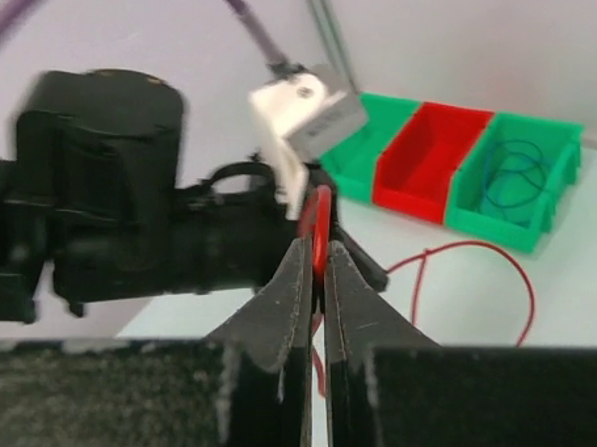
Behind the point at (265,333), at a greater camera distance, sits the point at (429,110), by 69 centimetres.
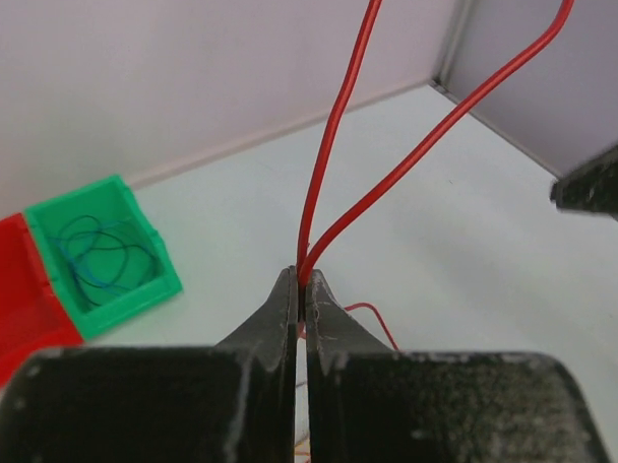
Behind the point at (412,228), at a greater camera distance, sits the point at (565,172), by 14 centimetres.
